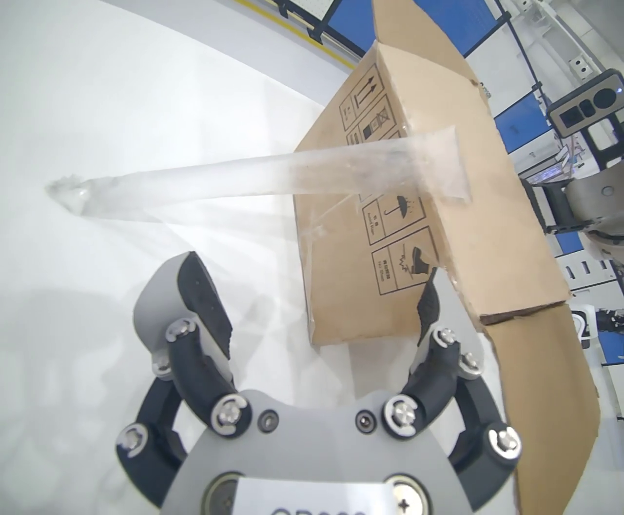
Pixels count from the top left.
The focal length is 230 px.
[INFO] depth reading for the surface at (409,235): 147 mm.
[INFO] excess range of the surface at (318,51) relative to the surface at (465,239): 1707 mm.
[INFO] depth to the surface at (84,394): 135 mm.
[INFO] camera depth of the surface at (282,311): 233 mm.
